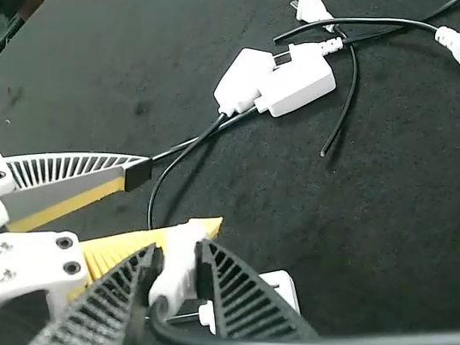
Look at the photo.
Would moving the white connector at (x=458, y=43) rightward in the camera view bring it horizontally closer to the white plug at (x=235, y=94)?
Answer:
no
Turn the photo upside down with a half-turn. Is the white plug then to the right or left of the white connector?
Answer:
right
